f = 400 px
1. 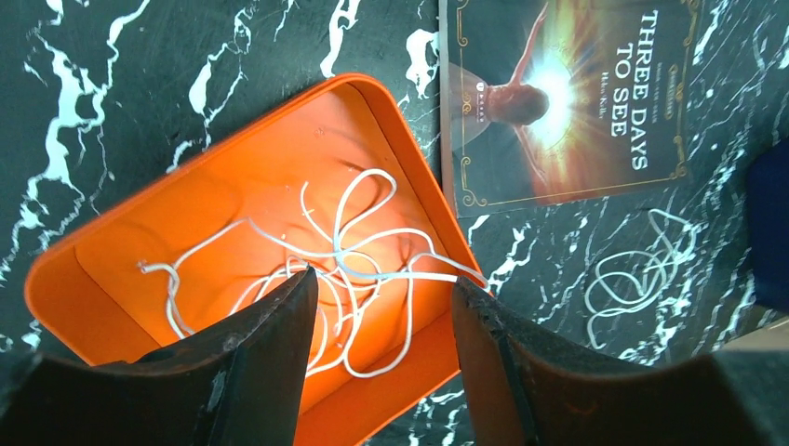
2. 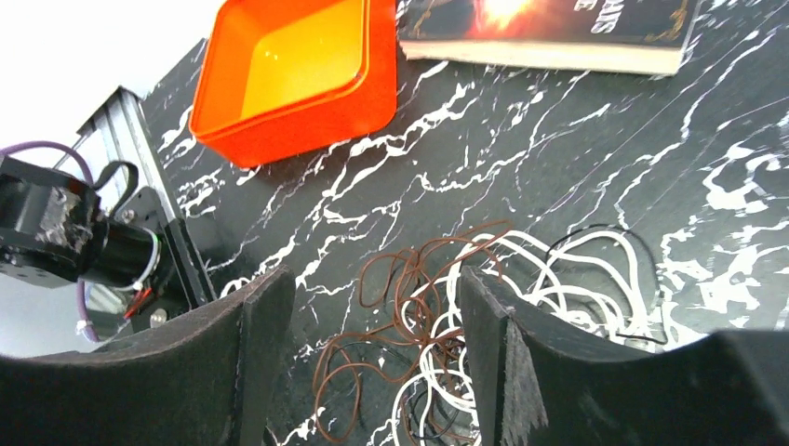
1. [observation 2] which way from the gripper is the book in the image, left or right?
right
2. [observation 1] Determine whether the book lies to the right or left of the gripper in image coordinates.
right
